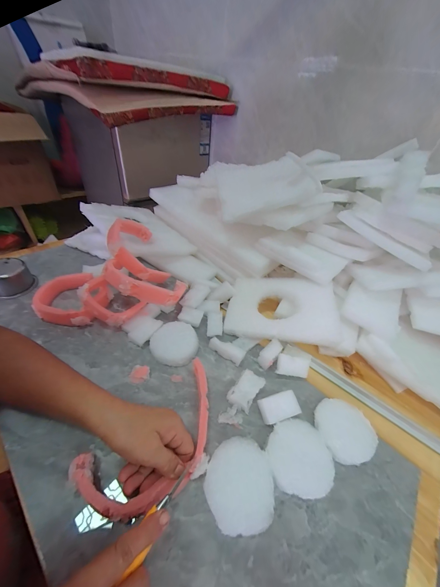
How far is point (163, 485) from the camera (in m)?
0.25
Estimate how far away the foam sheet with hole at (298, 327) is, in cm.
42.2
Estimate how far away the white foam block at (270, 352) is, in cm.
37.1
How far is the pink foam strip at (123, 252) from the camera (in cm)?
46.6
